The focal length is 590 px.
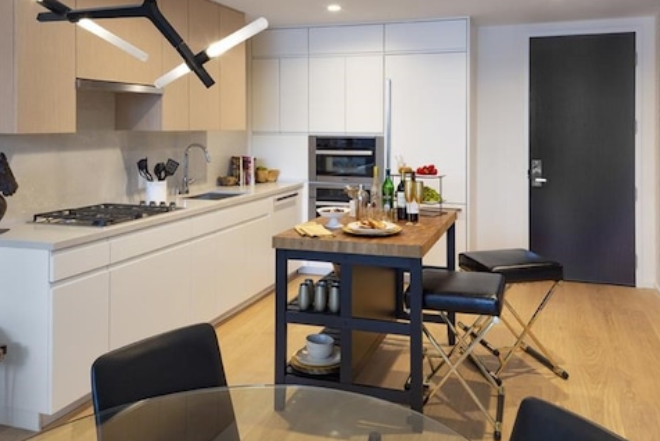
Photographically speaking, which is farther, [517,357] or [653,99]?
[653,99]

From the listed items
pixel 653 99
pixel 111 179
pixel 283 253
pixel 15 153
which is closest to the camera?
pixel 283 253

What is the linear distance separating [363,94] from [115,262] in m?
2.93

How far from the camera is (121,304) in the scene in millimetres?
3235

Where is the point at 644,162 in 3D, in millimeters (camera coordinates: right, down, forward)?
(2754, -504, 5051)

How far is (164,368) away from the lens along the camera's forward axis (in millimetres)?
1860

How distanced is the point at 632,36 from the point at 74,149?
4.52 meters

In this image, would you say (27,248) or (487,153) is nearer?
(27,248)

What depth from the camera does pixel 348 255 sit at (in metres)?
2.69

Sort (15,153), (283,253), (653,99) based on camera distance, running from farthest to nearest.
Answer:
1. (653,99)
2. (15,153)
3. (283,253)

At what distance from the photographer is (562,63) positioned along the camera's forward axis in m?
5.20

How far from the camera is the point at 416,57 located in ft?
16.8

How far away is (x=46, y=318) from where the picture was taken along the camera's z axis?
2804 mm

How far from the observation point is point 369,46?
528cm

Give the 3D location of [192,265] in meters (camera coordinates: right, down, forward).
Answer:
(-0.87, 0.28, 3.86)

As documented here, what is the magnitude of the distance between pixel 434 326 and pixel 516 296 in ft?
3.92

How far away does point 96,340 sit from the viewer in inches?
121

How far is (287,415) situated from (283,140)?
13.5ft

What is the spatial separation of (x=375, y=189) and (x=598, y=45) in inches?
123

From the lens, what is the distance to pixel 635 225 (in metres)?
5.13

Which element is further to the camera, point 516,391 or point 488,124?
point 488,124

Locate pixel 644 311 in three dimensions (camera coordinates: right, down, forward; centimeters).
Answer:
(241, 70, 447)

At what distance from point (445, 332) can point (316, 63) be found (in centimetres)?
281
